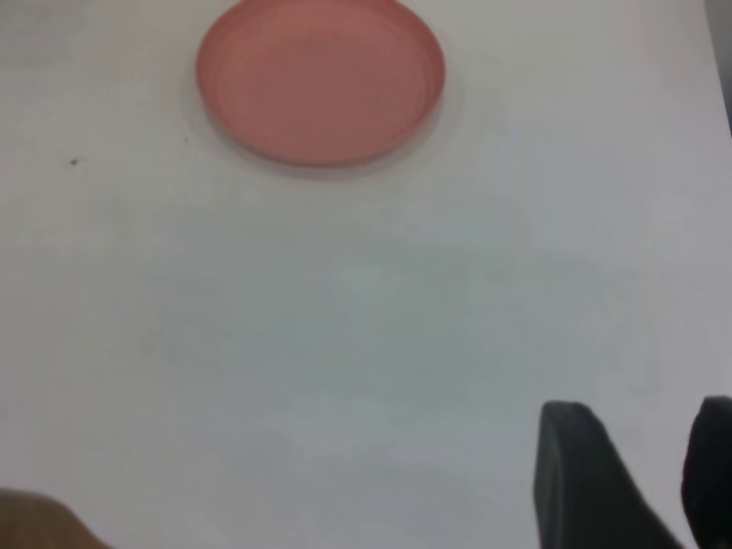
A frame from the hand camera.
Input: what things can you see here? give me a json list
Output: ["reddish-pink plate", "whitish surface", "black gripper fingers", "brown rounded object at the bottom left"]
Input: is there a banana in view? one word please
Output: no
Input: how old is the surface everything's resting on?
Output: can't tell its age from a photo.
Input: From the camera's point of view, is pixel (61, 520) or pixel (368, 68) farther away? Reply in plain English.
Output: As for pixel (368, 68) and pixel (61, 520), the farther away is pixel (368, 68).
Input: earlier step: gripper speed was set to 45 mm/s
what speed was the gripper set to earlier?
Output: 45 mm/s
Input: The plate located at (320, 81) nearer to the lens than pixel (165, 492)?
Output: Nope
